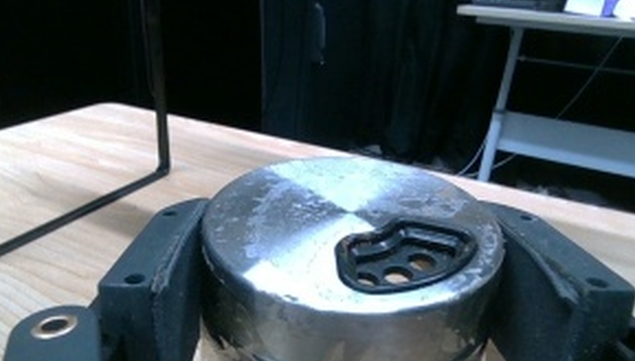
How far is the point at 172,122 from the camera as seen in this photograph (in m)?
0.635

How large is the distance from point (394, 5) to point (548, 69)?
0.687m

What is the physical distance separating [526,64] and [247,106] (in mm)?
991

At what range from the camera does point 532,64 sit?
1713 millimetres

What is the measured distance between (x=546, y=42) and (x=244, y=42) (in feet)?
3.339

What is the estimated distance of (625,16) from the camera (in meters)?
1.274

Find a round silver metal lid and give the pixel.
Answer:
(352,256)

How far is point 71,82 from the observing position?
1363 millimetres

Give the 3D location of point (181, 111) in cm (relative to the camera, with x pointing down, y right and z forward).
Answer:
(-23.1, -46.0, 159.8)

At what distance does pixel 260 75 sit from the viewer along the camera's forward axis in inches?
59.79

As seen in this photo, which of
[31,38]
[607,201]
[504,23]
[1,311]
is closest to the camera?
[1,311]

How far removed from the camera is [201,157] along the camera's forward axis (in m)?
0.526

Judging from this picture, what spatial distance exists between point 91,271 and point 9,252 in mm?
70

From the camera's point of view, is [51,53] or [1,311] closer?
[1,311]

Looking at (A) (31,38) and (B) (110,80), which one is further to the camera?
(B) (110,80)

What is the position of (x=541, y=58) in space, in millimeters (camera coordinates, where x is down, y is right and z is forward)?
(-418, 770, 1687)

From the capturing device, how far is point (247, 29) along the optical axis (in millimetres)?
1472

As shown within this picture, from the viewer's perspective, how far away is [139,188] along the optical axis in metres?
0.444
